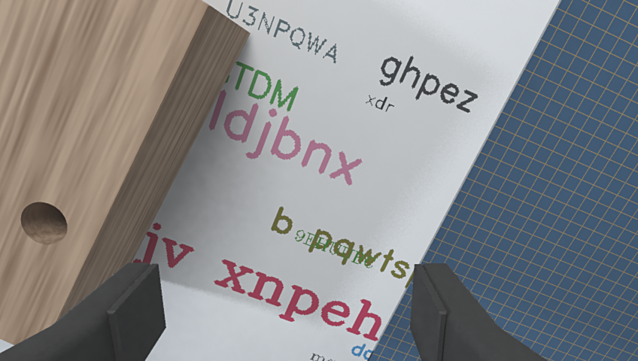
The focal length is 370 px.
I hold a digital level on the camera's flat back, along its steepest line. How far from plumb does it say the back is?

75°.

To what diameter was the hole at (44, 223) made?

17 mm.

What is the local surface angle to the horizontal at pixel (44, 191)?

0°.

